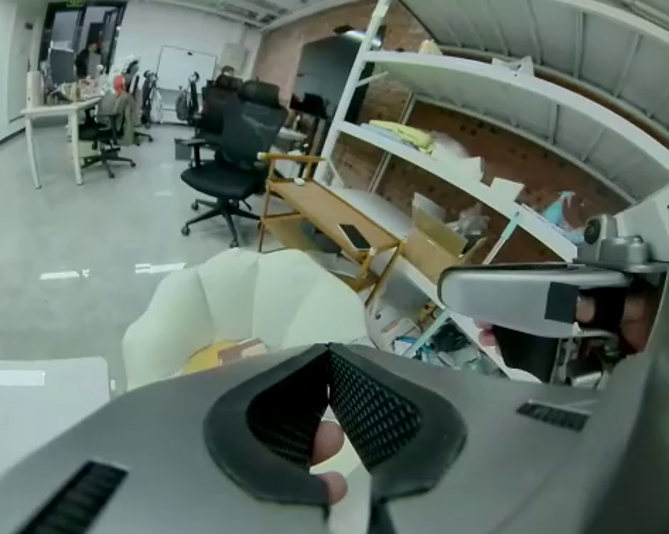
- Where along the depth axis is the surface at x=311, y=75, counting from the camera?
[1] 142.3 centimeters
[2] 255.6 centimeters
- 1
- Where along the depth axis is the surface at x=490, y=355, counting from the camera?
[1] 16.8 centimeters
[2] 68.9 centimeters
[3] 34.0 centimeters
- 2
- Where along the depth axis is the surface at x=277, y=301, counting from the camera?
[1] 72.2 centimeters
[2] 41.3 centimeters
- 1
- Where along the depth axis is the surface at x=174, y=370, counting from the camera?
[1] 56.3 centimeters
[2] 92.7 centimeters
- 1
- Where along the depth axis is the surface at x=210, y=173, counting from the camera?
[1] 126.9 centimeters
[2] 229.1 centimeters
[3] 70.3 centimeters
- 1
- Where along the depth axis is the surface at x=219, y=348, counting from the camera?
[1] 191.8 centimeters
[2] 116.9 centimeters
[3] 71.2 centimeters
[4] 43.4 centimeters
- 3
